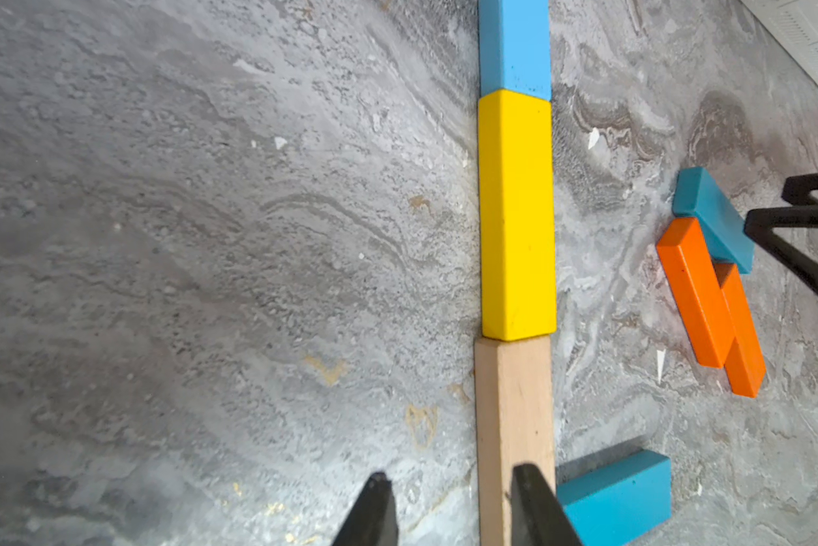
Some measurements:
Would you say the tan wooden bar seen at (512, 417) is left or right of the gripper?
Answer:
Right
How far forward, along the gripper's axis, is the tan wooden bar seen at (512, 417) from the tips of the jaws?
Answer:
Approx. 5 centimeters
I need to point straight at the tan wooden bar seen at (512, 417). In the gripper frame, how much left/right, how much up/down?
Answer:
Right: 2 centimeters, then down: 4 centimeters
